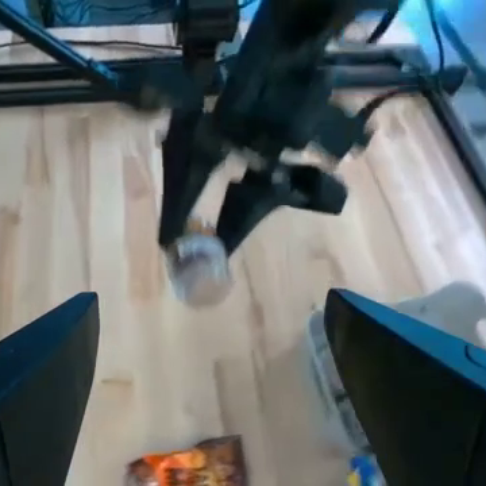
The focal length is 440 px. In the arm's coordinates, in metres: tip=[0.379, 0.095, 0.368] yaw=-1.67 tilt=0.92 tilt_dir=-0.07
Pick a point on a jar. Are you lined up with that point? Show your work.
Jar: pixel (199, 265)
Spot straight below the gripper: (204, 462)
Gap right in the image ≈ -0.004 m
Gap up in the image ≈ 0.102 m
Image right, in the arm's axes = (cos(yaw), sin(yaw)) = (cos(-1.67), sin(-1.67)) = (-0.099, -0.995)
Image up, in the arm's axes = (-sin(yaw), cos(yaw)) = (0.995, -0.099)
Move = gap right × image right + gap up × image up = -0.004 × (-0.099, -0.995) + 0.102 × (0.995, -0.099) = (0.102, -0.006) m
New position = tip + move = (0.379, 0.095) + (0.102, -0.006) = (0.481, 0.089) m
Distance to move = √(0.102² + (-0.006)²) = 0.102 m
Lined up (within 0.02 m)? 0.102 ≥ 0.02, so no
